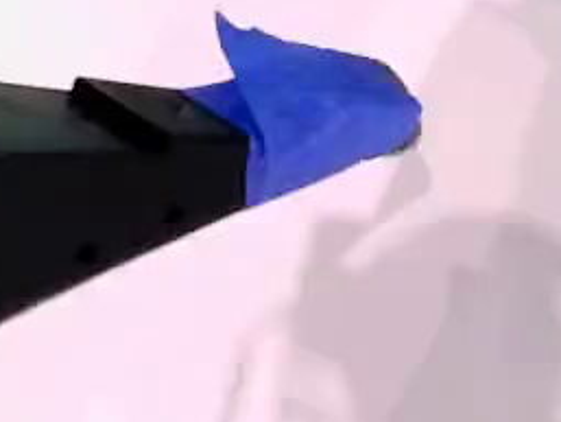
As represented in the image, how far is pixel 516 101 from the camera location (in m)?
0.130

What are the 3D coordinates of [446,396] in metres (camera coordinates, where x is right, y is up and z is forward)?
(0.026, -0.029, 0.133)

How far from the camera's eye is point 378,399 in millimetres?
143

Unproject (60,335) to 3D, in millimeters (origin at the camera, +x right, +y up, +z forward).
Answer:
(-50, -28, 213)

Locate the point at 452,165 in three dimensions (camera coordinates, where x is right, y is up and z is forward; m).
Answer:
(0.028, 0.007, 0.137)

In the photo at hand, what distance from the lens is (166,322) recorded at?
0.608 feet

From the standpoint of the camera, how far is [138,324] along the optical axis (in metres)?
0.192

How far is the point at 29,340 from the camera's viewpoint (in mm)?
222

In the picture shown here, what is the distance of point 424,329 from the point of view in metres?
0.138

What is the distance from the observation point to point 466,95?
137mm

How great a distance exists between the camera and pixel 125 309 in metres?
0.196

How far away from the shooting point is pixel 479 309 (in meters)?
0.131
